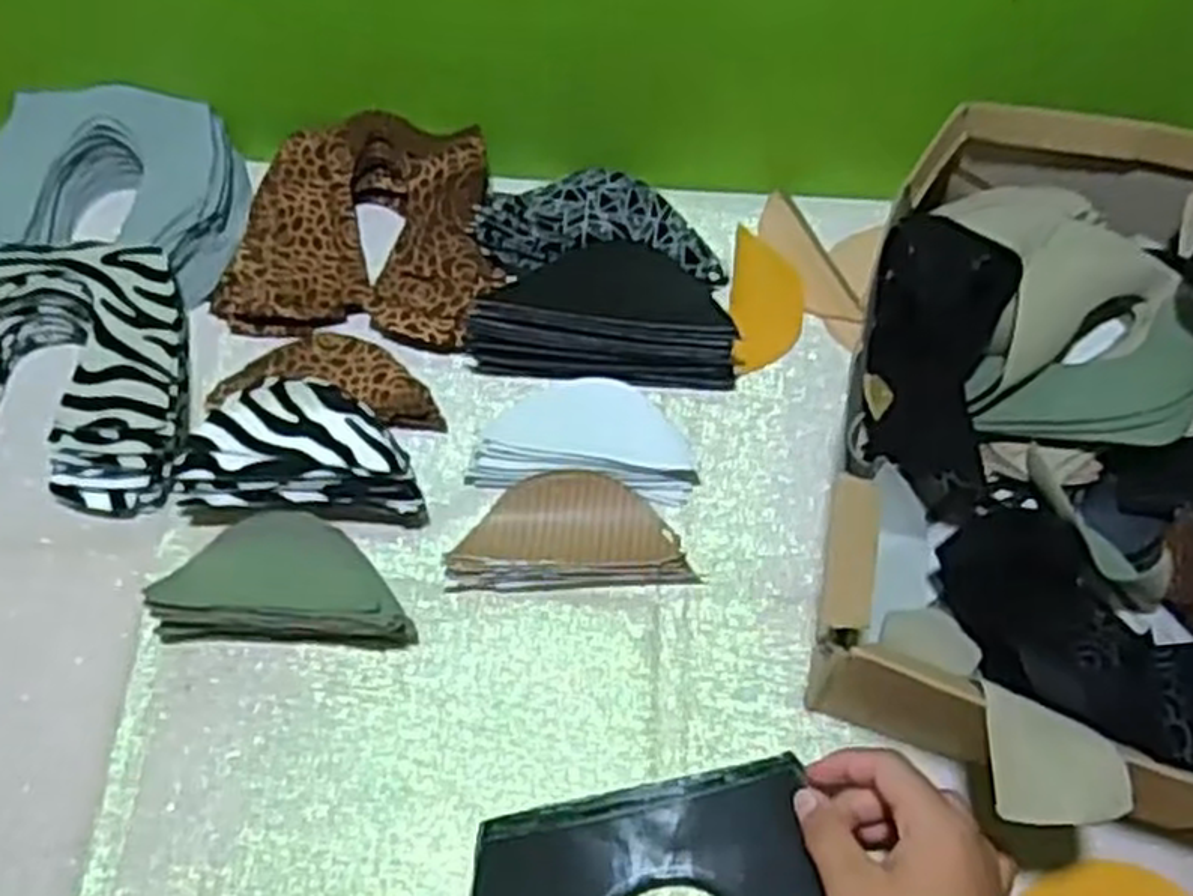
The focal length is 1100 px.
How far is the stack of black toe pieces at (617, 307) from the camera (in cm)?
62.8
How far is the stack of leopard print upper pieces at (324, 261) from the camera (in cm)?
64.8
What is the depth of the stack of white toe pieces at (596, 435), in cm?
59.6
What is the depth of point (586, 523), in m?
0.562
